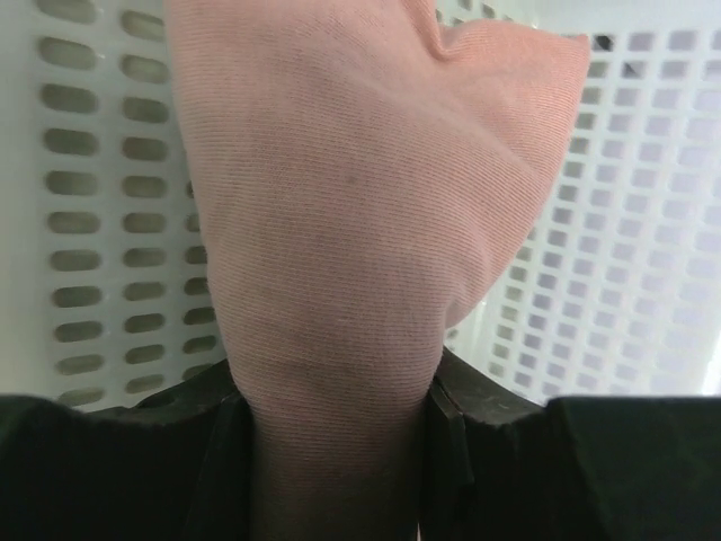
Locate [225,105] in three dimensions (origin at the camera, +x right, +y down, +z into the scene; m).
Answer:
(-0.025, -0.029, 0.078)

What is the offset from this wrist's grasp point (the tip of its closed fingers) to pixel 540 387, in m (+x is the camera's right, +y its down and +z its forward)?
(0.114, 0.057, 0.131)

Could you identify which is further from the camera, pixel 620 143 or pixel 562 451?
pixel 620 143

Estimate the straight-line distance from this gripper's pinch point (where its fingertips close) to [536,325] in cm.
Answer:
16.7

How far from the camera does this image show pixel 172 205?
0.407ft

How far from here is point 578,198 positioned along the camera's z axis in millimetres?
259

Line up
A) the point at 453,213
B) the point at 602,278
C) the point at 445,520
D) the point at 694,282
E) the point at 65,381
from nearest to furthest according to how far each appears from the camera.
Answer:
1. the point at 445,520
2. the point at 453,213
3. the point at 65,381
4. the point at 694,282
5. the point at 602,278

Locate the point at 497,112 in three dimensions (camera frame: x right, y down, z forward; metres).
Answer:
(0.030, -0.037, 0.105)

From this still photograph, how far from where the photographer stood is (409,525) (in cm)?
9.7

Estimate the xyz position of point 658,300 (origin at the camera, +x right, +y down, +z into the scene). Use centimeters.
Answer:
(16.0, 1.8, 24.3)

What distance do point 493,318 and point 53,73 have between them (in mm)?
221

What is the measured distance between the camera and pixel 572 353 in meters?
0.27

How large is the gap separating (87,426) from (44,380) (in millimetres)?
97

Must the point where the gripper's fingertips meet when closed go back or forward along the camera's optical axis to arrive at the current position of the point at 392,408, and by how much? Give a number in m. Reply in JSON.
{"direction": "back", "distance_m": 0.062}

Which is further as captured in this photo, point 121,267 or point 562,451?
point 121,267

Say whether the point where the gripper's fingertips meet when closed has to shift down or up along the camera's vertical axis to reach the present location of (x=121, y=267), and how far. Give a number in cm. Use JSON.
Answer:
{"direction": "up", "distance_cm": 1.9}

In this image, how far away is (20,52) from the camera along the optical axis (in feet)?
0.31

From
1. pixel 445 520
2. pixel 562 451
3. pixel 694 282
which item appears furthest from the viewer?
pixel 694 282

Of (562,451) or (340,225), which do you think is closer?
(562,451)

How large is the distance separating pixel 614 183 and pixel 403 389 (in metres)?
0.22

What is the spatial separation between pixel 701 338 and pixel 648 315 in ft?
0.09

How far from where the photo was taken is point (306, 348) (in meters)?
0.08

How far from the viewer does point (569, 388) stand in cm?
26.8

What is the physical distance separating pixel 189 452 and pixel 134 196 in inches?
3.37

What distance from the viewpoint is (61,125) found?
10.3 centimetres

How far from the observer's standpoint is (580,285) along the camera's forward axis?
0.873ft

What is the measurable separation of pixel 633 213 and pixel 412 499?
0.22 m
